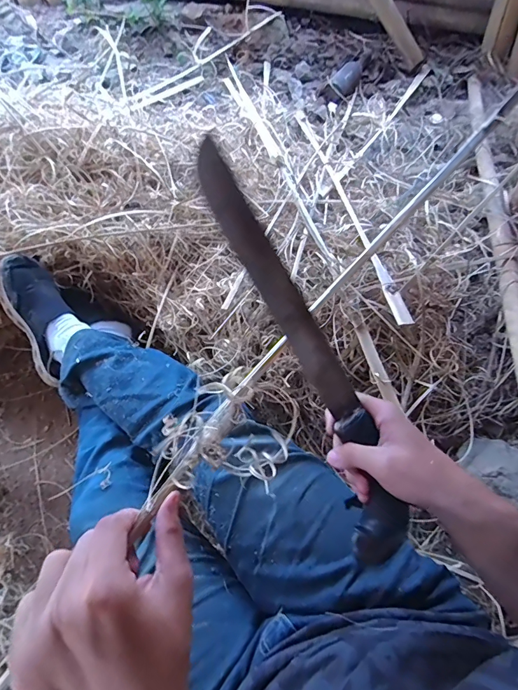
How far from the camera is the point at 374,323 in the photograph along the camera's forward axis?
2.446 ft

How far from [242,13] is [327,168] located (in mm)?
1062

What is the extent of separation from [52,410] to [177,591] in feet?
2.227

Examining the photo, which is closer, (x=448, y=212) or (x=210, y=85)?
(x=448, y=212)

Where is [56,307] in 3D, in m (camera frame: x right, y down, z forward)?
(-0.390, -0.073, 0.761)

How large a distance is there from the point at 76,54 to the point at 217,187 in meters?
1.548

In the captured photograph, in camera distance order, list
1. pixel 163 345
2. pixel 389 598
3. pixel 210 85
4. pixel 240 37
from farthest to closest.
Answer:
pixel 240 37
pixel 210 85
pixel 163 345
pixel 389 598

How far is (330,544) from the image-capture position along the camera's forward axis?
45.1 cm

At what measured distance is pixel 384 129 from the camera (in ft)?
4.023

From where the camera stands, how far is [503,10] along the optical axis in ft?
4.517

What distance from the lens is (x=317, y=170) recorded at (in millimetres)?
1028

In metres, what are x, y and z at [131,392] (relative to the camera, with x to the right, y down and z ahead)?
(-0.196, 0.074, 0.609)

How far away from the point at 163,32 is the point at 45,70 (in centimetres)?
46.9

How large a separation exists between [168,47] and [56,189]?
101.3 centimetres

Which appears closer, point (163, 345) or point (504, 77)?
point (163, 345)

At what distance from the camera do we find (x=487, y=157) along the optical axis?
1.086 m

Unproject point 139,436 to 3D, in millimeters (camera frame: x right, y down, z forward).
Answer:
(-177, 135, 586)

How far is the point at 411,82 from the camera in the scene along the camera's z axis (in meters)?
1.440

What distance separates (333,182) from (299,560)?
84.7cm

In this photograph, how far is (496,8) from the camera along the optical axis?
1.392 meters

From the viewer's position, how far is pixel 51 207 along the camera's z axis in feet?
2.600

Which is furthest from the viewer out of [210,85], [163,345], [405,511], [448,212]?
[210,85]

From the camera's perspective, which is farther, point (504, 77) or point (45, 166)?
point (504, 77)
